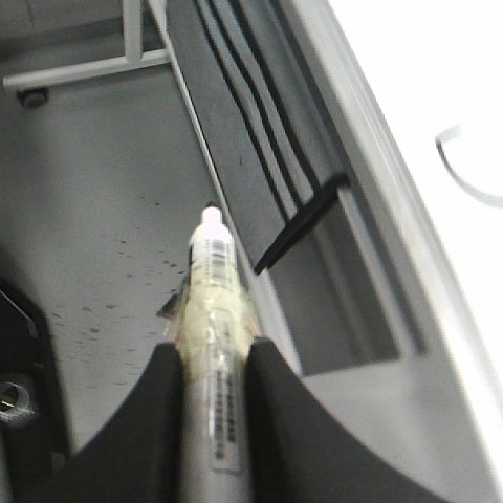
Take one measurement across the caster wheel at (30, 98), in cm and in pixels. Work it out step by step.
Real size ≈ 6.4 cm
Opposite edges: (20, 101), (48, 95)
Size in the image = √((48 − 20)² + (101 − 95)²) = 29 px
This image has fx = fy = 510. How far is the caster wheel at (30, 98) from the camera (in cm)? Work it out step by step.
Depth = focal length × real size ÷ size in the image = 510 × 6.4 ÷ 29 = 112.6 cm
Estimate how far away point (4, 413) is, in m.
0.781
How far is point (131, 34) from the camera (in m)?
1.073
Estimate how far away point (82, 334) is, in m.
1.019
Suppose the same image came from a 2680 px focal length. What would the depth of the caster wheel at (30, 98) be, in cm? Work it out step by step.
Depth = focal length × real size ÷ size in the image = 2680 × 6.4 ÷ 29 = 591.4 cm
